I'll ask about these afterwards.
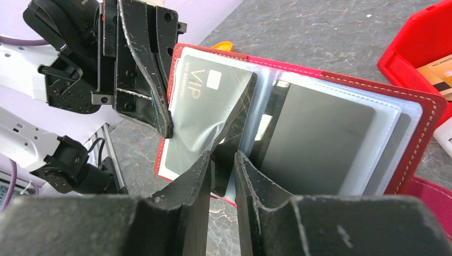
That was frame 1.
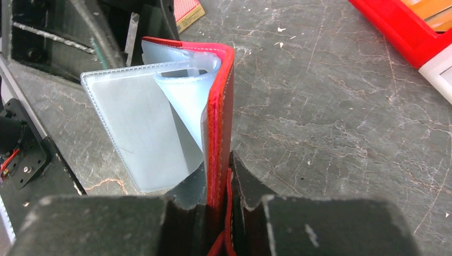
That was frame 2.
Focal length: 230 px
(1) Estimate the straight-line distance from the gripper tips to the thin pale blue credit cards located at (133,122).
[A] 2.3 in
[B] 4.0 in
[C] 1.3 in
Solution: A
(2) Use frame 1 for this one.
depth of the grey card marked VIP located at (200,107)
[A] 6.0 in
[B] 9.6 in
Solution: A
